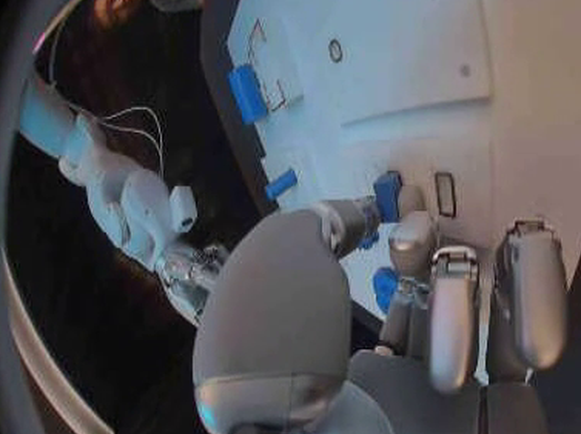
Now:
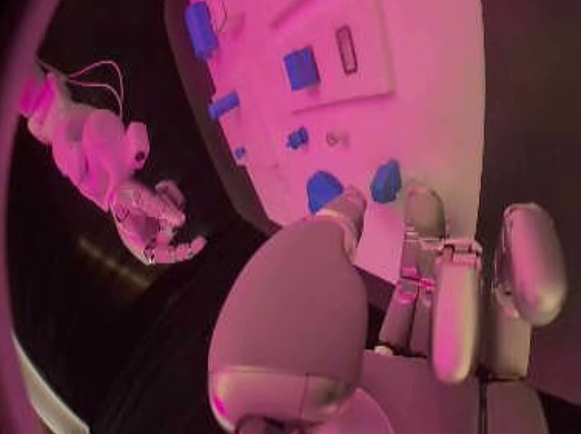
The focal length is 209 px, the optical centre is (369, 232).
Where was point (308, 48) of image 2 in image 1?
[396, 174]
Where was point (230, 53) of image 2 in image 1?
[285, 128]
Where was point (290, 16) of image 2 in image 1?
[370, 125]
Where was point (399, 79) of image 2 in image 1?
[498, 233]
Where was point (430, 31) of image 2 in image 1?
[539, 203]
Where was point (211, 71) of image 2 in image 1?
[260, 135]
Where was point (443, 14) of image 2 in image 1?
[555, 191]
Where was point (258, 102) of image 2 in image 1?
[321, 190]
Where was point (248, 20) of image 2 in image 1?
[311, 106]
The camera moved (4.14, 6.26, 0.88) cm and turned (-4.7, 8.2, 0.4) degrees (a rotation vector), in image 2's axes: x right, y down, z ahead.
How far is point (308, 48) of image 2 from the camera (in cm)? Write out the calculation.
Same point in image 1: (396, 174)
Lens distortion: too large to triangulate
Depth ≈ 12.2 cm
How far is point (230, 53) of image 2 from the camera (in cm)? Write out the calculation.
Same point in image 1: (285, 128)
Lens distortion: too large to triangulate
Depth ≈ 18.1 cm
